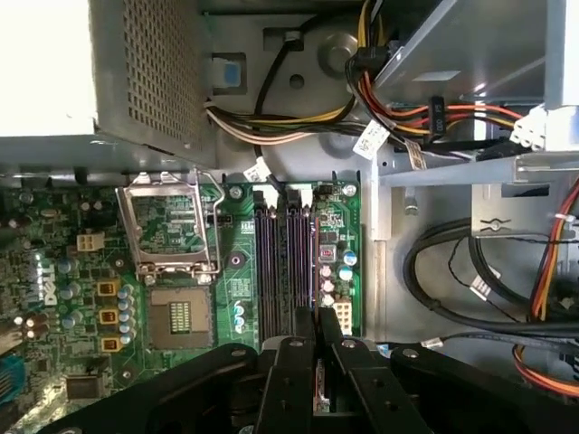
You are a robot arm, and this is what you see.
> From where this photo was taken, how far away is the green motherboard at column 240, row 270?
Depth: 9.1 inches.
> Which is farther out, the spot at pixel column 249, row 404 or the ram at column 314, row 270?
The ram at column 314, row 270 is the farther one.
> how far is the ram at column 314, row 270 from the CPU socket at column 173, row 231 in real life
I get 3.6 inches.
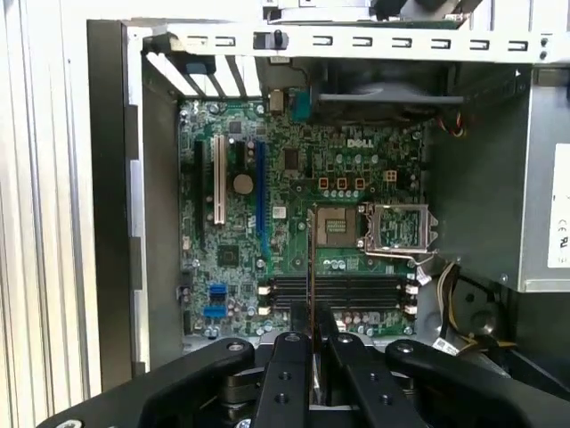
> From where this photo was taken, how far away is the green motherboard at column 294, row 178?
Depth: 14.1 inches.
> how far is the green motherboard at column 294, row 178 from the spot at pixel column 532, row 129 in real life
I get 8.0 inches.
